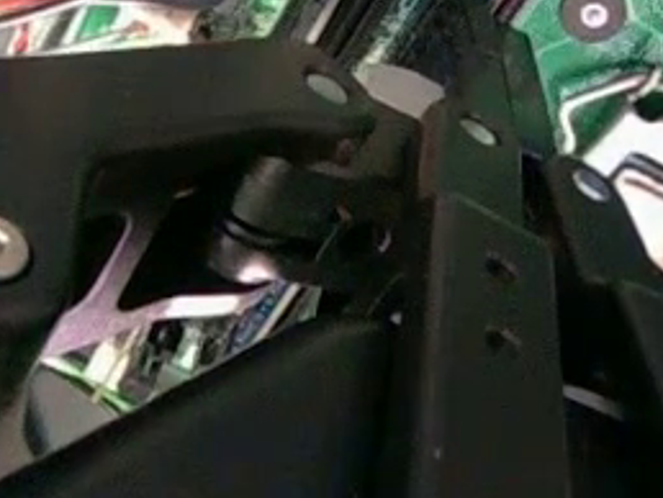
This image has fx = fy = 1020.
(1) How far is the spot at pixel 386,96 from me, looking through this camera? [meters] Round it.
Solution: 0.14 meters.
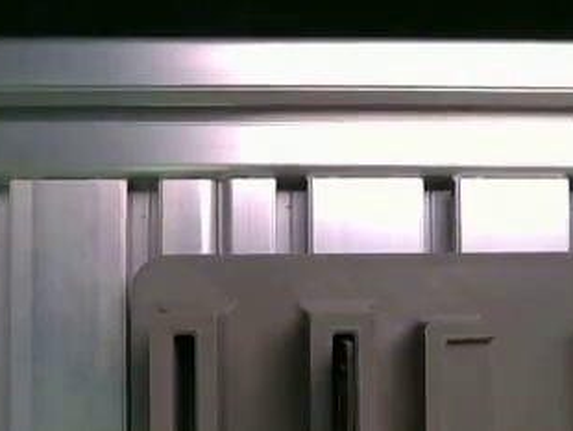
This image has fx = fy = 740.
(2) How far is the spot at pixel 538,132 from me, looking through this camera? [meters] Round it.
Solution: 0.20 meters.
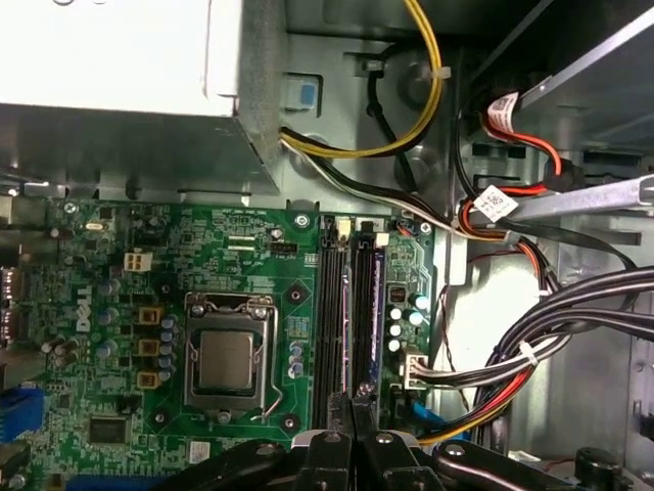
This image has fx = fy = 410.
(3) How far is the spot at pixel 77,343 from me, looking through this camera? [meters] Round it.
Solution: 0.23 meters.
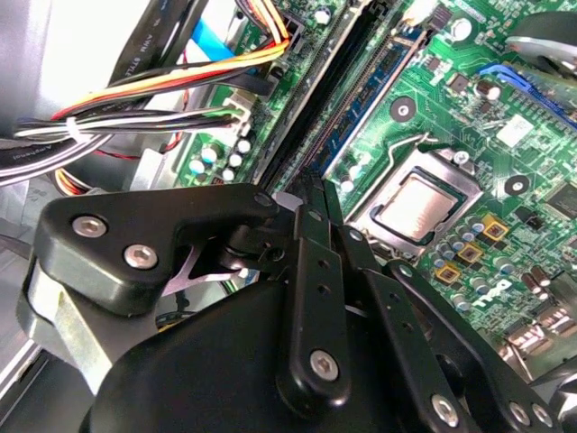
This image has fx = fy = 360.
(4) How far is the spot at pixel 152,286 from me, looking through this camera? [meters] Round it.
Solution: 0.07 meters.
